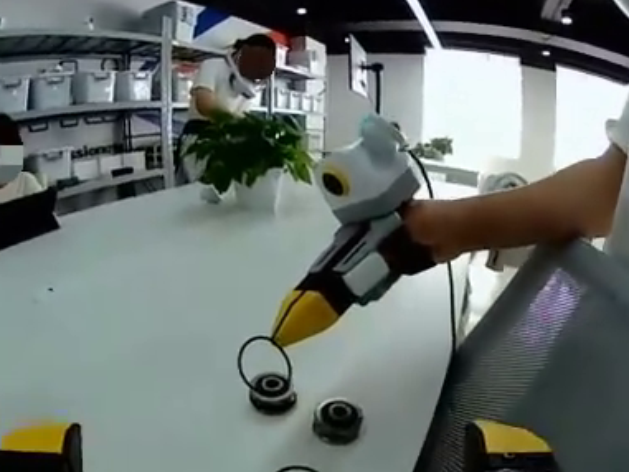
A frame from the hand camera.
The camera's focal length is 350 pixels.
<question>Depth difference? the point at x=238, y=243 vs. the point at x=5, y=380. [cm] Digits only.</question>
<answer>47.4</answer>
<question>Estimate how far from the lens the point at x=383, y=471 is. [cm] Digits only.</question>
<answer>22.3</answer>
<question>How far is the point at x=484, y=230 from me, looking through this camera? [cm] Digits only.</question>
<answer>29.7</answer>
<question>In the actual world, the point at x=383, y=471 is how far from the point at x=484, y=230? [cm] Digits only.</question>
<answer>22.6</answer>
<question>How far does the point at x=534, y=286 lie from the point of view of this shot? [cm] Digits only.</question>
<answer>30.5</answer>
<question>Would you say the point at x=174, y=4 sits under 110 cm away from the camera?</question>
<answer>No</answer>
<question>How far off is the point at x=534, y=286 from the point at x=174, y=4? [cm] Digits only.</question>
<answer>319.2</answer>
